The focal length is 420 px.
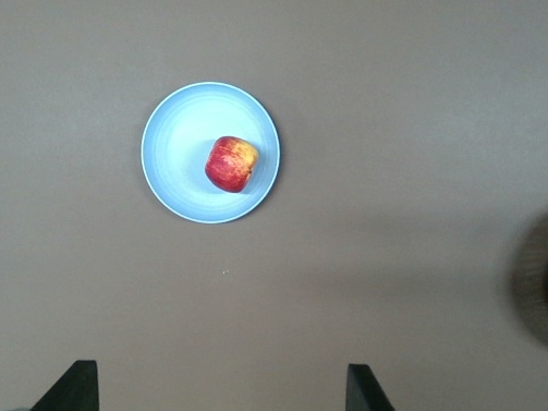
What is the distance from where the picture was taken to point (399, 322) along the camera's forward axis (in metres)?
0.653

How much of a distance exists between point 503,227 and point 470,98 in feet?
0.640

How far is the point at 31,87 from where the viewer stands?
2.021 ft

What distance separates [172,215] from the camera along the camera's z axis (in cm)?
63.5

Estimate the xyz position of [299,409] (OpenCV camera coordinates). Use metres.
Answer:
(0.040, 0.328, 0.664)

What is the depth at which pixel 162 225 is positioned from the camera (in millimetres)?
636

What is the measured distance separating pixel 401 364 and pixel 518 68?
0.466 meters

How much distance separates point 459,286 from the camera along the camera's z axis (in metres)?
0.649

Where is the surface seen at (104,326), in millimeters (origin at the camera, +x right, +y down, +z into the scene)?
(-272, 193, 650)

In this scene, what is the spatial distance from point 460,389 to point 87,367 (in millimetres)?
675

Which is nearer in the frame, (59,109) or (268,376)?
(59,109)

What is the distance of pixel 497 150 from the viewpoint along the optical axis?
0.631 m

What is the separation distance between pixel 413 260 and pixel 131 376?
1.583 feet

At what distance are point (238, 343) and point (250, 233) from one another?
177 millimetres

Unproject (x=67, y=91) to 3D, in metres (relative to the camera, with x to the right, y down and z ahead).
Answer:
(-0.308, -0.170, 0.617)

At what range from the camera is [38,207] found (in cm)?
63.2

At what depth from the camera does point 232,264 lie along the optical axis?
643mm

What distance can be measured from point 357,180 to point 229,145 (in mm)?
202

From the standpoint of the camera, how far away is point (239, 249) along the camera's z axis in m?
0.641

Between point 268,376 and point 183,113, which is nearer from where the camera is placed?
point 183,113

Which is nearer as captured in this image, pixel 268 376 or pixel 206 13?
pixel 206 13
